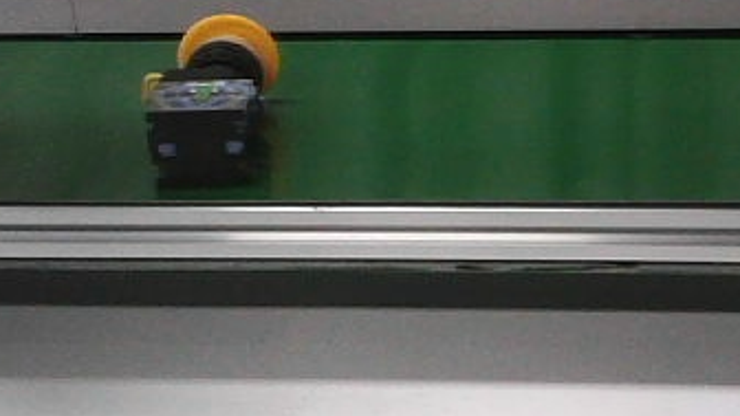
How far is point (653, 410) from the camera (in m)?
0.361
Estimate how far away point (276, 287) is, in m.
0.434
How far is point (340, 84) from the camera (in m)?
0.446
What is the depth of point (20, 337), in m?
0.406
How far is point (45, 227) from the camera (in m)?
0.370
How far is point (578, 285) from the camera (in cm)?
43.2
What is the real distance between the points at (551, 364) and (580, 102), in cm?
10.3
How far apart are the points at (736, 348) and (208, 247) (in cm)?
19.1
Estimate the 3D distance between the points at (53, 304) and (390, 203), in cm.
16.0
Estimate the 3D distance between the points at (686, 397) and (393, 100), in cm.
16.1
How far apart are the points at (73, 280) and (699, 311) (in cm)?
25.2
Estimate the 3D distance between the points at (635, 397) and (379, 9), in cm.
38.8
